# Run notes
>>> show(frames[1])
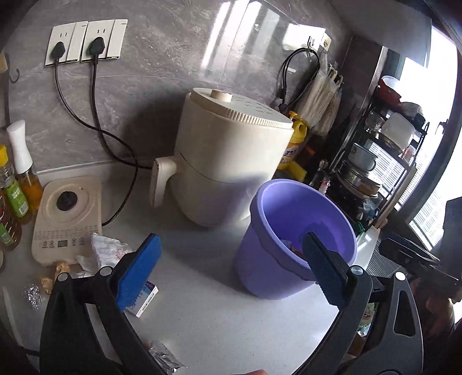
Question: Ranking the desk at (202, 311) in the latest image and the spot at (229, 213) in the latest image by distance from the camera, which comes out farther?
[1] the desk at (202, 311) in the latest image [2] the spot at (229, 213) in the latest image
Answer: 2

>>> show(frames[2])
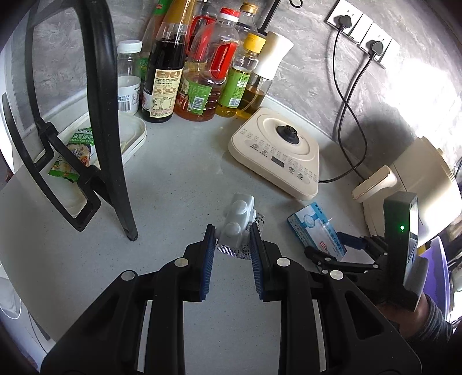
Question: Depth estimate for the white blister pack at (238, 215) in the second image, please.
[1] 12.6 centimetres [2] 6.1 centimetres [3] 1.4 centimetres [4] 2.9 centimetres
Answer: 1

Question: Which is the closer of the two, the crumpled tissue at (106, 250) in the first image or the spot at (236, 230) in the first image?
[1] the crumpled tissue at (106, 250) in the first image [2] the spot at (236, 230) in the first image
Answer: 1

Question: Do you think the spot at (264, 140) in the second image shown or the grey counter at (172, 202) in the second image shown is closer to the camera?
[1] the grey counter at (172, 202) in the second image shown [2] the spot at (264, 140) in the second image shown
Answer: 1

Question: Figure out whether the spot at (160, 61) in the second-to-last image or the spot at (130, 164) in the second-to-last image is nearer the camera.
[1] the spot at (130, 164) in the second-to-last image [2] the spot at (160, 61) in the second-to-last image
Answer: 2

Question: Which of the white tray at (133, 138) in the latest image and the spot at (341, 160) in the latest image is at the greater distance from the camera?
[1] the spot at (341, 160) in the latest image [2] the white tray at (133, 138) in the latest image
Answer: 1

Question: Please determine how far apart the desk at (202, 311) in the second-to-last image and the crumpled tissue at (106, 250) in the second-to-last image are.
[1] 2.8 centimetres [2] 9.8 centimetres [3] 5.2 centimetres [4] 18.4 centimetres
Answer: 4

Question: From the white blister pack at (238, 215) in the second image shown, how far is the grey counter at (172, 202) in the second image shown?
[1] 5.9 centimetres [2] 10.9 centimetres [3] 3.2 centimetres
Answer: 2

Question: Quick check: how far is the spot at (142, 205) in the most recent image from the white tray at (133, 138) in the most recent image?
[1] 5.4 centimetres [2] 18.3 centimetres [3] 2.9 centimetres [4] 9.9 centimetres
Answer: 4

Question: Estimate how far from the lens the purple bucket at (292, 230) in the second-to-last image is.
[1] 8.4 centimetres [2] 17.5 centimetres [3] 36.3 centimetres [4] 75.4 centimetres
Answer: 3

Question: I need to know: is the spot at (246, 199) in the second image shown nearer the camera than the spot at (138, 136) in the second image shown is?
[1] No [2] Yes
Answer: 2

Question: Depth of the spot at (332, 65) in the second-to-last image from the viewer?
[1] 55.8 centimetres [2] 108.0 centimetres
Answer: 1

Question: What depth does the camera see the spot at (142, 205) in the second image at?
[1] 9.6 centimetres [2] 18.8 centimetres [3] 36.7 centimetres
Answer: 2

